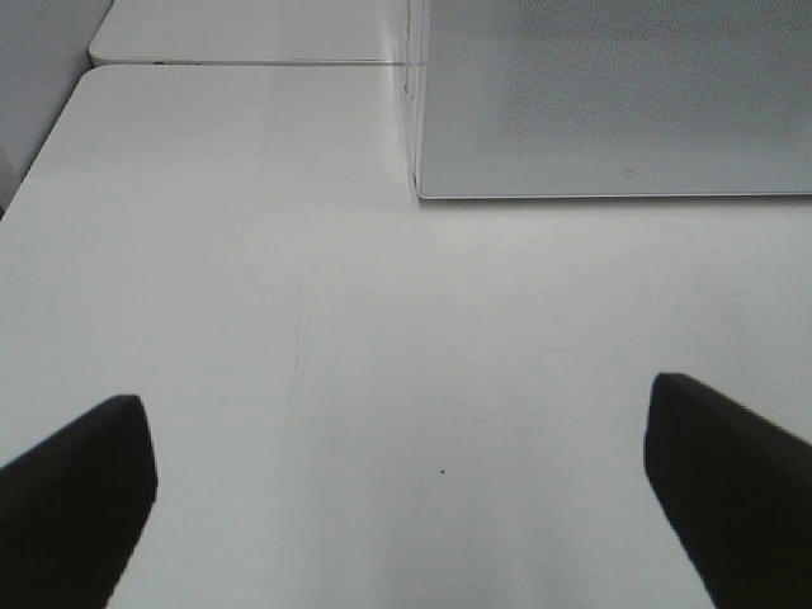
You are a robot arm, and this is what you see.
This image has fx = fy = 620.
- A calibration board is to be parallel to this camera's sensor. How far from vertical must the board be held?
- ~49°
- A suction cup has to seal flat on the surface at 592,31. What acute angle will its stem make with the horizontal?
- ~1°
